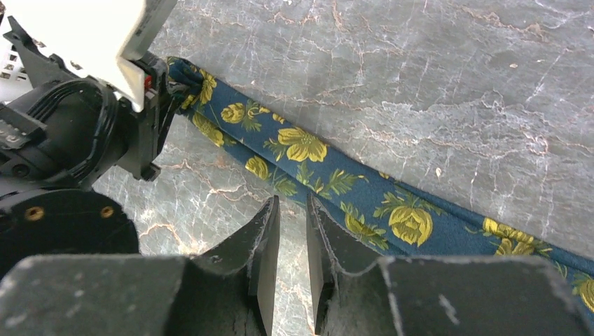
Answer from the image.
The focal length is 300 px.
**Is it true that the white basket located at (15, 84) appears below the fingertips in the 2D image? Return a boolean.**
False

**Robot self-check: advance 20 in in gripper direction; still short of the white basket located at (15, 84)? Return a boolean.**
False

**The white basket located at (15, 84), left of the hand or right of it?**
left

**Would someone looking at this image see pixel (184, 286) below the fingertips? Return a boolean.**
True

